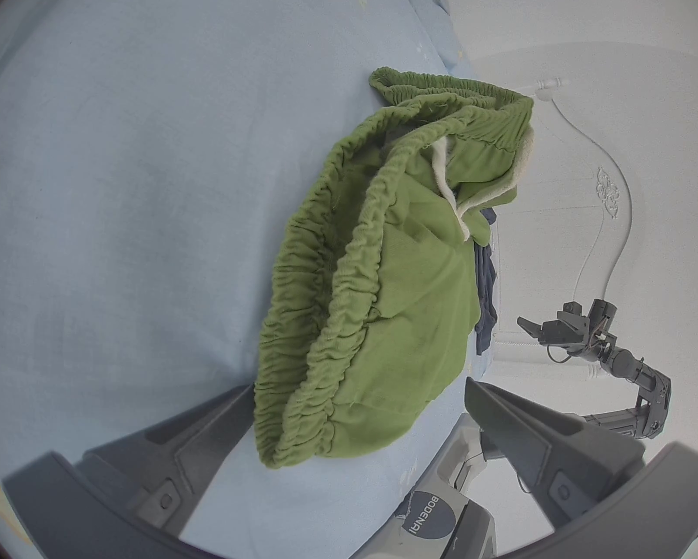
Q1. How far off is the point at column 459, row 428 from whoever took this picture, in inches? Reply in plain English.
A1. Relative to the camera, the point at column 459, row 428 sits at a depth of 15.7 in.

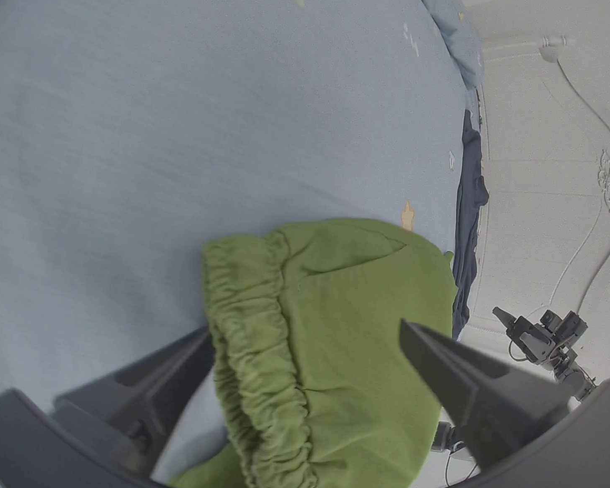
Q2. How far off is the point at column 307, row 130 from whoever took this picture, in inches? Reply in plain English.
A2. Relative to the camera, the point at column 307, row 130 sits at a depth of 4.2 in.

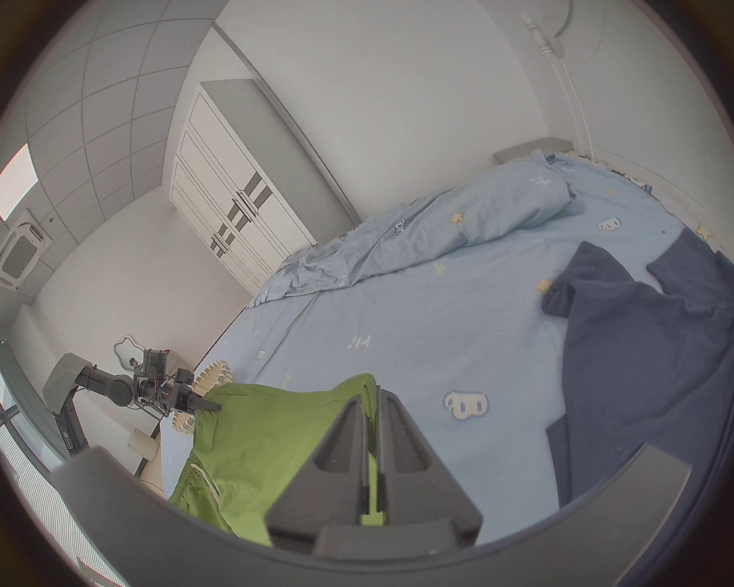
Q3. How far off is the point at column 283, row 307 from whoever took this picture, in inches? Reply in plain English.
A3. Relative to the camera, the point at column 283, row 307 sits at a depth of 31.7 in.

